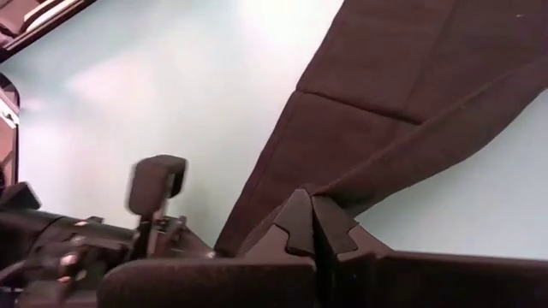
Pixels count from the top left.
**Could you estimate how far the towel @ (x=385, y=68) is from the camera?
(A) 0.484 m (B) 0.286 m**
B

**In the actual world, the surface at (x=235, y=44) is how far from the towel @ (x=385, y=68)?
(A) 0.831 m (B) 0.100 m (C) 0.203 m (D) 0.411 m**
C

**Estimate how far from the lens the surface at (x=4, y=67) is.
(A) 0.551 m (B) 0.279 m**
A

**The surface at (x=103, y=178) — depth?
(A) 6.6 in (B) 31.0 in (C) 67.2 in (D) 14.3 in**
D

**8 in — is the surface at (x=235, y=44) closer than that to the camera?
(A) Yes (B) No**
B

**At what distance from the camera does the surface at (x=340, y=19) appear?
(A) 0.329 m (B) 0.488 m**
A

